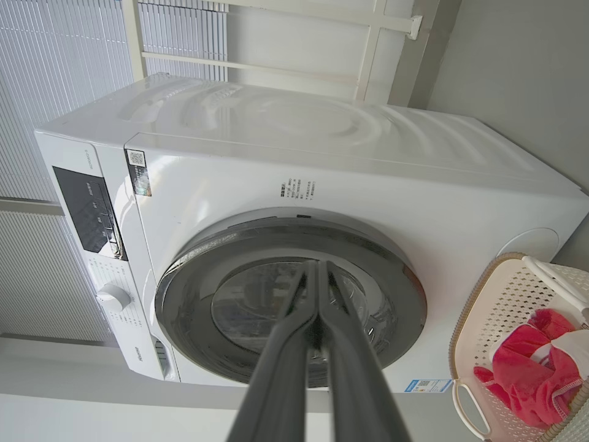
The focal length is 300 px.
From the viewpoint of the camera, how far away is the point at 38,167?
1581 millimetres

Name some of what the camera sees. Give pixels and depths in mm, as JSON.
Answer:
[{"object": "white rail", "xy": [284, 67], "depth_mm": 1342}, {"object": "clothes", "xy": [529, 380], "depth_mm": 369}, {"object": "door", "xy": [192, 288], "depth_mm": 496}]

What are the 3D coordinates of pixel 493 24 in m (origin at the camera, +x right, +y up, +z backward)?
(0.528, 0.523, -0.798)

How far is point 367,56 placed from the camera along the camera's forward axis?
1192mm

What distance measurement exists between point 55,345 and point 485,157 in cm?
283.3

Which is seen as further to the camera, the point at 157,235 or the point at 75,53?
the point at 75,53

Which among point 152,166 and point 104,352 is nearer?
point 152,166

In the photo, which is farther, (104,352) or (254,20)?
(104,352)

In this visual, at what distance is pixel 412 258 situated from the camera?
1.612 feet

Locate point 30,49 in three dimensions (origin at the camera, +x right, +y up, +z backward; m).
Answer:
(-1.121, 0.728, -1.319)

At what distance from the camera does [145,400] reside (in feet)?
5.977

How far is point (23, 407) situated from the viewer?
1688 millimetres

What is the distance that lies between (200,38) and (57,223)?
1.296 m

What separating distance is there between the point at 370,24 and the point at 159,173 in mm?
1086

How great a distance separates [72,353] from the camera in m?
2.085

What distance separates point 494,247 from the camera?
0.478 metres

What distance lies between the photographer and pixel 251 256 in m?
0.458

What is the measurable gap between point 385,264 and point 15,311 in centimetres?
282.3
